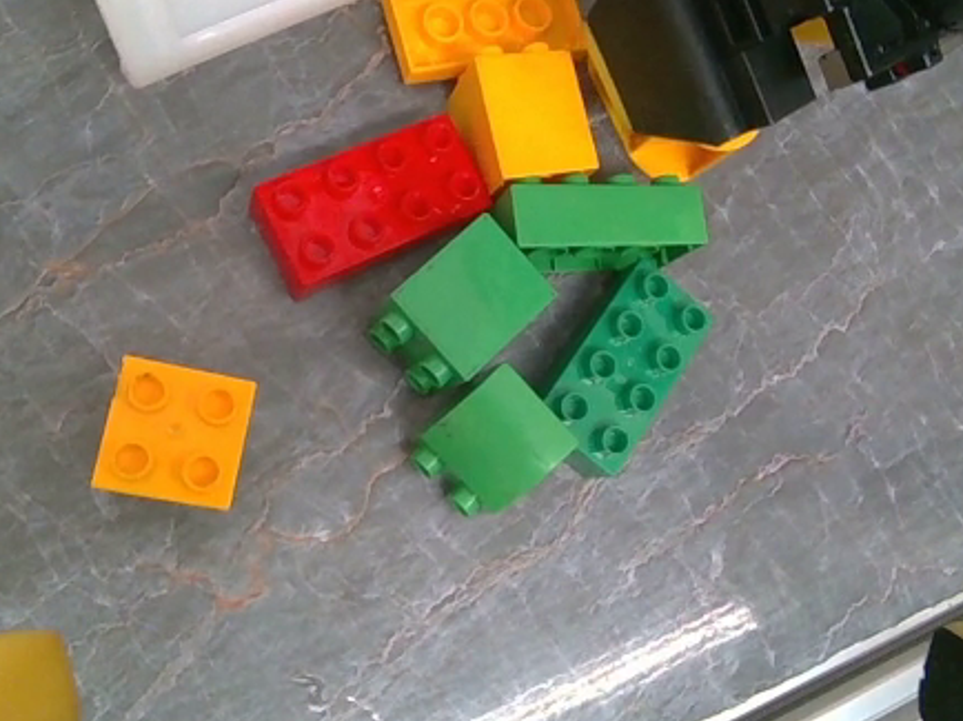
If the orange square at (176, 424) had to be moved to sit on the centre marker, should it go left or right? Right.
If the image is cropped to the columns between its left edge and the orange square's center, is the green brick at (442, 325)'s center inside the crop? No.
